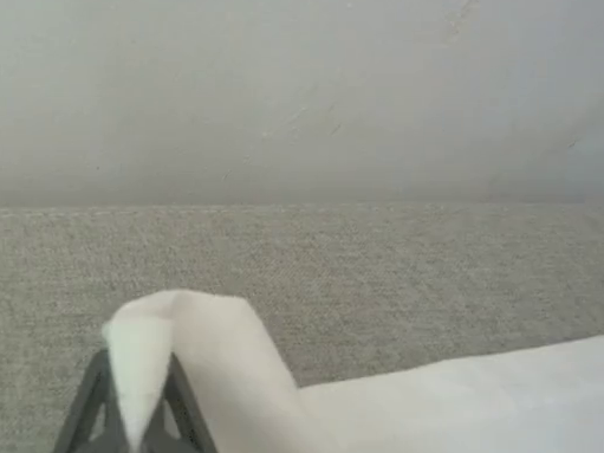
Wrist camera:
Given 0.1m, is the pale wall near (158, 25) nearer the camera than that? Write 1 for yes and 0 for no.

0

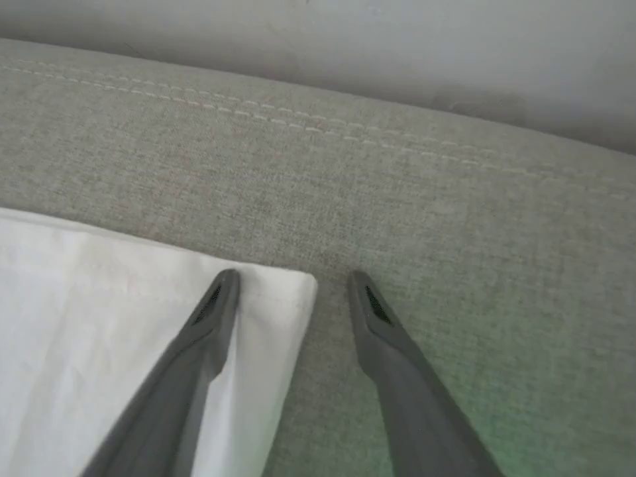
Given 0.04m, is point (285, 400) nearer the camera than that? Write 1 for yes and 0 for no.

0

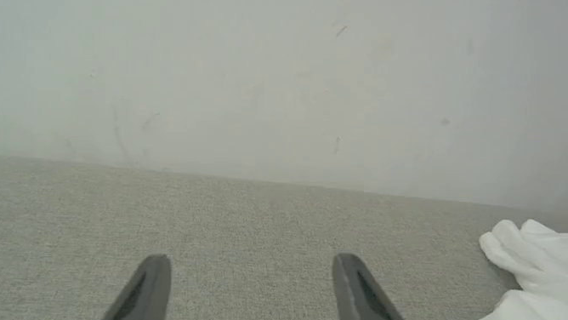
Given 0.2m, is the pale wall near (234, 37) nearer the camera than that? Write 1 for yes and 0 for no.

0

